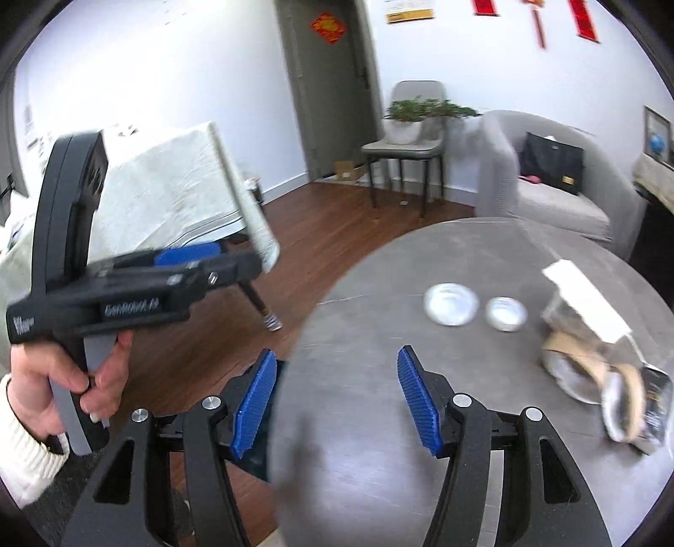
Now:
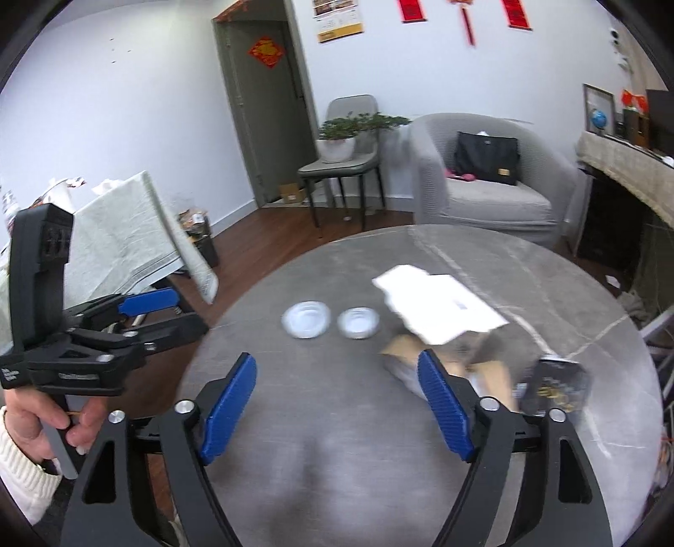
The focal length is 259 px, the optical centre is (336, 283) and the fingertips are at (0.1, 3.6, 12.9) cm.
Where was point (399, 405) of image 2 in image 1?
[553, 405]
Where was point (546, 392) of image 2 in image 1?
[652, 395]
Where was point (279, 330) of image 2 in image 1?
[417, 313]
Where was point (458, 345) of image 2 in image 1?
[603, 347]
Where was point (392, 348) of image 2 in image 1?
[555, 343]
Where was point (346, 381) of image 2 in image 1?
[504, 376]
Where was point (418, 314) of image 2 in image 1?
[590, 314]
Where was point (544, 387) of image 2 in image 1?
[650, 391]
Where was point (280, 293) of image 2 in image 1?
[403, 270]
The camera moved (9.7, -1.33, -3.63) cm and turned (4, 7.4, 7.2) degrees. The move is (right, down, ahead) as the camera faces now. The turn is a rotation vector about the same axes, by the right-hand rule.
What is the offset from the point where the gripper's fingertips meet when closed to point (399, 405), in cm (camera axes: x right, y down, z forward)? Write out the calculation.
In image 1: (553, 405)
Lens distortion: too large to triangulate
Depth by eye ≈ 16.4 cm
Right of the camera ≈ 4.5 cm
Down from the camera ≈ 8.6 cm
From the fingertips = (right, down, depth) - fingertips = (4.5, 8.6, 16.4) - (0.1, 3.6, 12.9) = (4.4, 5.0, 3.5) cm
Would the fingertips close on that exact spot? no
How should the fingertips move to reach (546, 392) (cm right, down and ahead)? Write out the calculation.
In image 1: (652, 395)
Lens distortion: too large to triangulate
Depth by eye ≈ 11.7 cm
Right of the camera ≈ 13.9 cm
Down from the camera ≈ 7.2 cm
From the fingertips = (right, down, depth) - fingertips = (13.9, 7.2, 11.7) - (0.1, 3.6, 12.9) = (13.8, 3.6, -1.2) cm
Would the fingertips close on that exact spot? no
